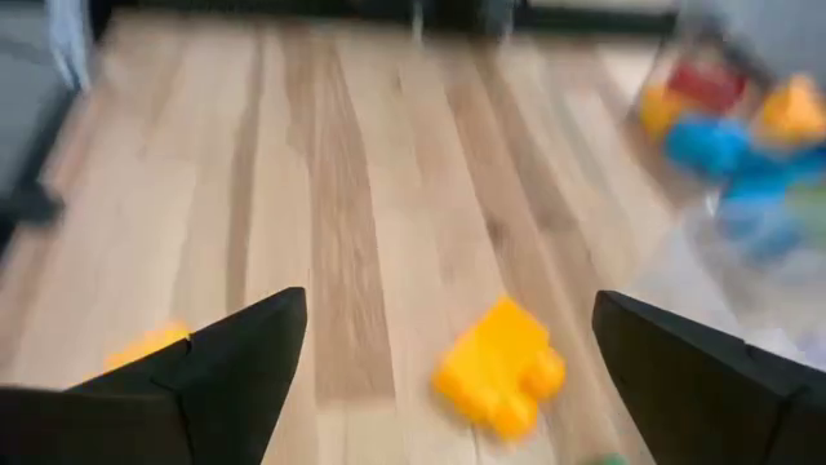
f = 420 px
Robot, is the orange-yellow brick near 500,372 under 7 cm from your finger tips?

no

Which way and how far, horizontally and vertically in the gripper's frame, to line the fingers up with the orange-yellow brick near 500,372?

3.8 cm to the right and 10.0 cm down

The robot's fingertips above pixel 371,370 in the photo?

yes

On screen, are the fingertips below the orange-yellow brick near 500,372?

no

